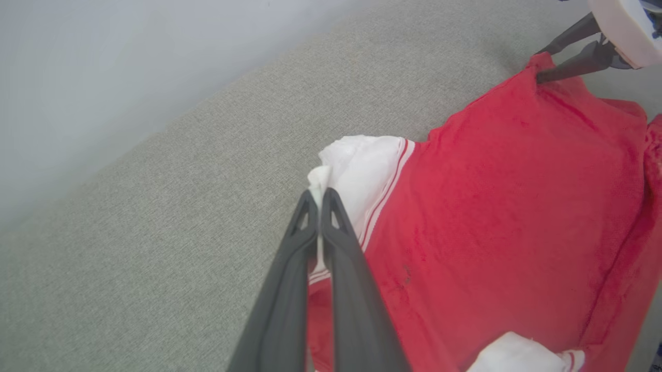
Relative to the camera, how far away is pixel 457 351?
0.19 meters

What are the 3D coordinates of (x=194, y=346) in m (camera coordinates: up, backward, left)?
(-0.133, -0.193, 0.106)

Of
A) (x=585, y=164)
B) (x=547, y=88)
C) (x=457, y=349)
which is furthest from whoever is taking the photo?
(x=547, y=88)

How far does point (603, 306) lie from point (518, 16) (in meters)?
0.39

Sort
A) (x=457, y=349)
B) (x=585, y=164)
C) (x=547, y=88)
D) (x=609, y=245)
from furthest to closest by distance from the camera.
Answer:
1. (x=547, y=88)
2. (x=585, y=164)
3. (x=609, y=245)
4. (x=457, y=349)

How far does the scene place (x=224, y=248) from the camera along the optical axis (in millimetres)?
225

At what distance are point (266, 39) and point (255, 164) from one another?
355 mm

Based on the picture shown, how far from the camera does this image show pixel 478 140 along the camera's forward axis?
0.26 metres

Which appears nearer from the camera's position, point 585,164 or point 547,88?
point 585,164

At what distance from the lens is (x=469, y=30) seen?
35.2 centimetres

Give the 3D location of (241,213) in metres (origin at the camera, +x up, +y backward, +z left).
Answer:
(-0.034, -0.239, 0.084)

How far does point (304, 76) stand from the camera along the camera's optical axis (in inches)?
12.79

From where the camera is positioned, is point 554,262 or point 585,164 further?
point 585,164

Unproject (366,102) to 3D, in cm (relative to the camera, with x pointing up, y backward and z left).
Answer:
(8.7, -29.4, -4.1)

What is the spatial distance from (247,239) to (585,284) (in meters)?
0.29

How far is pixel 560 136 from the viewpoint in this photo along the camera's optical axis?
267 mm

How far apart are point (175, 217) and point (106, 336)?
108 mm

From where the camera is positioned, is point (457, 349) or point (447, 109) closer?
point (457, 349)

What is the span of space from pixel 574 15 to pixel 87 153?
824mm

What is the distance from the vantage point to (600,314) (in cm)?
19.1

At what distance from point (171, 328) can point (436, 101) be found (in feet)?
1.11

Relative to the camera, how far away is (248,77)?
33.6 cm

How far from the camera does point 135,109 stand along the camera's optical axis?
42.2 centimetres
